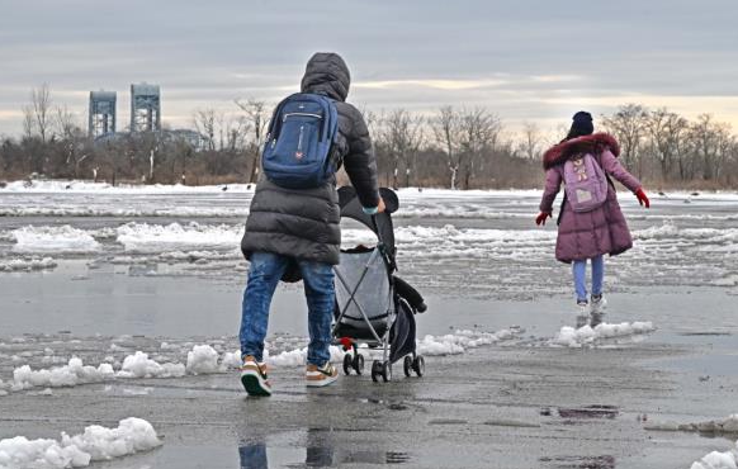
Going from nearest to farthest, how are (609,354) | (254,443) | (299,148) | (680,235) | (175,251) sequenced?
(254,443) → (299,148) → (609,354) → (175,251) → (680,235)

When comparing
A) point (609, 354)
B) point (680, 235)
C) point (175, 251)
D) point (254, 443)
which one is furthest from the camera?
point (680, 235)

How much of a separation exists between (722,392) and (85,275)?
1000 cm

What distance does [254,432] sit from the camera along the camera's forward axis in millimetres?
6589

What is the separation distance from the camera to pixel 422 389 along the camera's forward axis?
8157 millimetres

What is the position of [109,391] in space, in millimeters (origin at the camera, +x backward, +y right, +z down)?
(-7888, -1399, 845)

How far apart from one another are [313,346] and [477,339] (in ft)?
8.92

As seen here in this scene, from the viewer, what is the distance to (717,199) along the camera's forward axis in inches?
2838

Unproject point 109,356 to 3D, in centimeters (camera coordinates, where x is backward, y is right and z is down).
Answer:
(-944, -167, 79)

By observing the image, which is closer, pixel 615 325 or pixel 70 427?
pixel 70 427

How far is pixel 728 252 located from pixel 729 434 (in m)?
15.4

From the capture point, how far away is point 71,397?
7650mm

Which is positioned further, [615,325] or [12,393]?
[615,325]

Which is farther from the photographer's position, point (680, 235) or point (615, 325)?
point (680, 235)

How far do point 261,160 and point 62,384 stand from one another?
65.8 inches

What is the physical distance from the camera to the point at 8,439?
6.16 metres

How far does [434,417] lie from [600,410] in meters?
0.91

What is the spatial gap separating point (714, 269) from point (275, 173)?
11.5m

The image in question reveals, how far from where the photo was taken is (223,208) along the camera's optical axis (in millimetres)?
46448

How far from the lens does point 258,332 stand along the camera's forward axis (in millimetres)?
7917

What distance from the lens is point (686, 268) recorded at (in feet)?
60.5

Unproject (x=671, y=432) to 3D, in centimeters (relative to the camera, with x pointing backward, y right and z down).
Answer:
(-678, 140, 92)

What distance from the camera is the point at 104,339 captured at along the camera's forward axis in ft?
34.4
